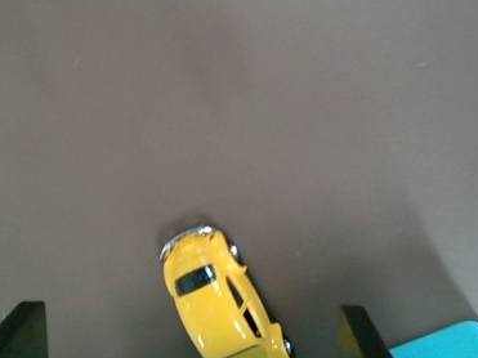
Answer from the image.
The end effector reaches the car with its fingertips after moving 0.5 inches right, 2.5 inches down and 4.3 inches forward.
